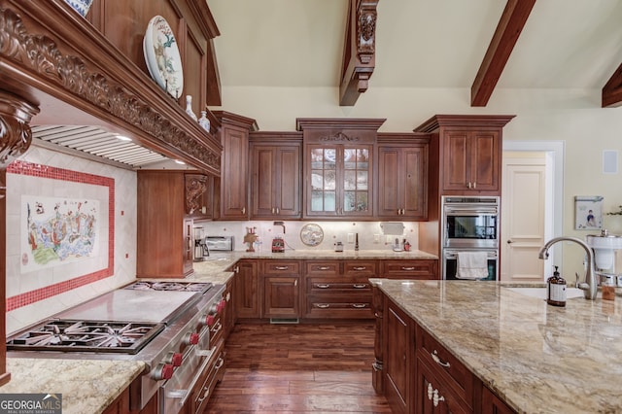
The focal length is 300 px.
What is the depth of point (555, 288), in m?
1.765
